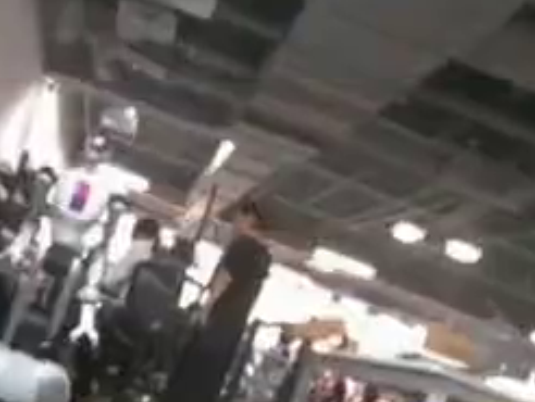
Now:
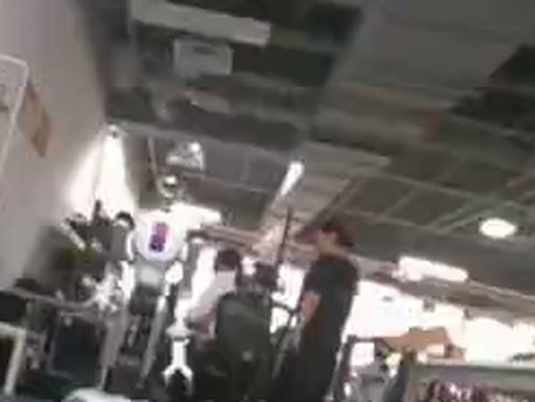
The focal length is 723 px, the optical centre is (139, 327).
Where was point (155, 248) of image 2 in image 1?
[75, 208]
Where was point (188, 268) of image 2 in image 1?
[107, 232]
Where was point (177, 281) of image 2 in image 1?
[94, 244]
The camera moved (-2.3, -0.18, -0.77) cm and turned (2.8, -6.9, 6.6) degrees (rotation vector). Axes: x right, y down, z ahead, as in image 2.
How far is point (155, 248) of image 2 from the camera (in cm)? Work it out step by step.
In image 1: (75, 208)
Lens distortion: small
Corrected for the turn = (75, 208) rotated by (-2.8, 6.9, -6.6) degrees = (151, 247)
Shift in x = 151 - 155 = -4 px, too small to triangulate
Depth by eye ≈ 415.0 cm
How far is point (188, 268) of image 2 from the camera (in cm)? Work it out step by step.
In image 1: (107, 232)
Lens distortion: small
Corrected for the turn = (107, 232) rotated by (-2.8, 6.9, -6.6) degrees = (185, 267)
Shift in x = 185 - 188 = -3 px, too small to triangulate
Depth by eye ≈ 430.3 cm
